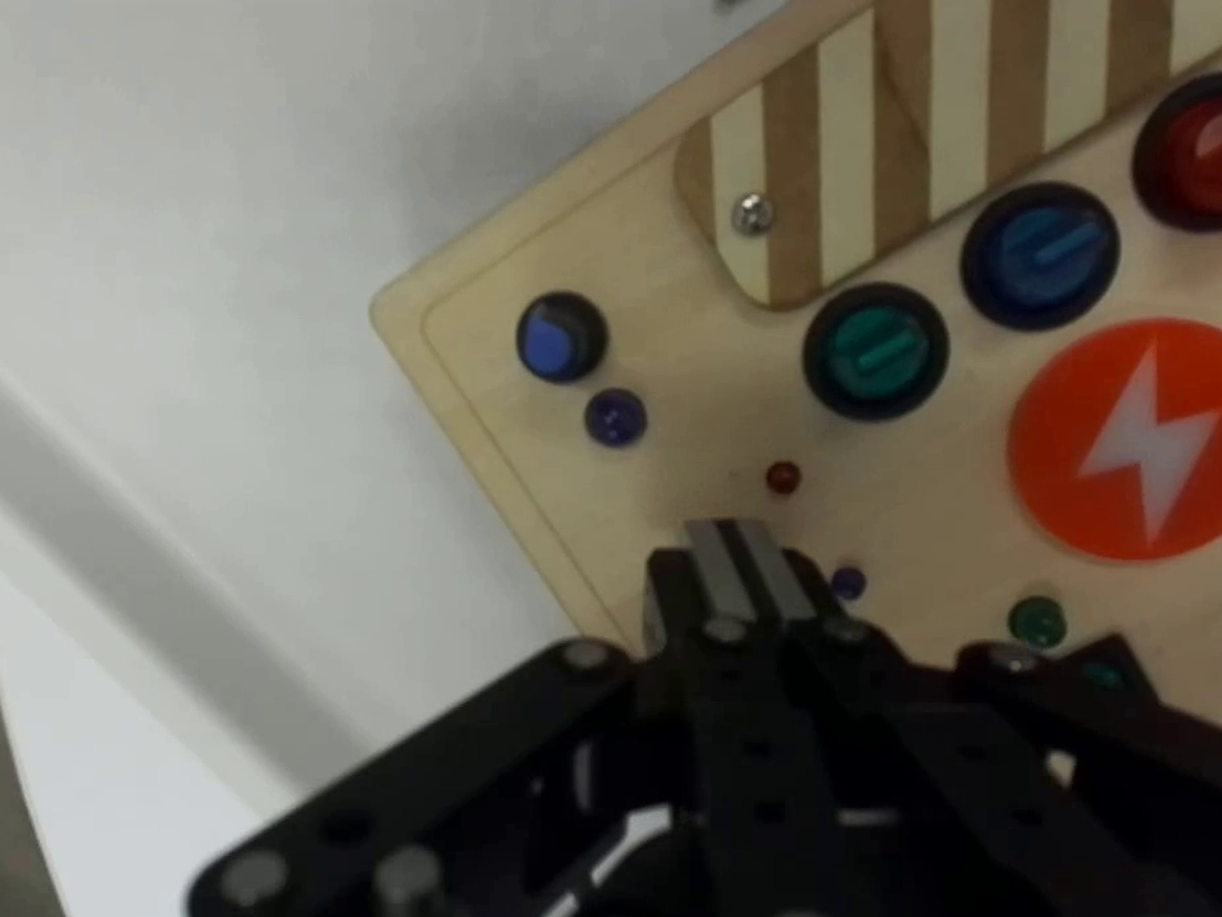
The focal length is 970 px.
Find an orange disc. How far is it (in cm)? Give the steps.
Position in the image: (1145, 436)
Endpoints: (1110, 327), (1185, 552)
Apparent size = sqrt((1185 - 1110)^2 + (552 - 327)^2) = 237 px
True size: about 3.9 cm
Distance = focal length * true size / apparent size = 970 * 3.9 / 237 = 16.0 cm
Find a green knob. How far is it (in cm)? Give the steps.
Position in the image: (879, 343)
Endpoints: (826, 365), (929, 340)
Apparent size = sqrt((929 - 826)^2 + (365 - 340)^2) = 106 px
True size: about 1.6 cm
Distance = focal length * true size / apparent size = 970 * 1.6 / 106 = 14.6 cm
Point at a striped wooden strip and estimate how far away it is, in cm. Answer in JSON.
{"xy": [950, 88], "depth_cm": 14.2}
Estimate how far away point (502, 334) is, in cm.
16.8
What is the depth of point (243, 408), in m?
0.216
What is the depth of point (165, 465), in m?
0.223
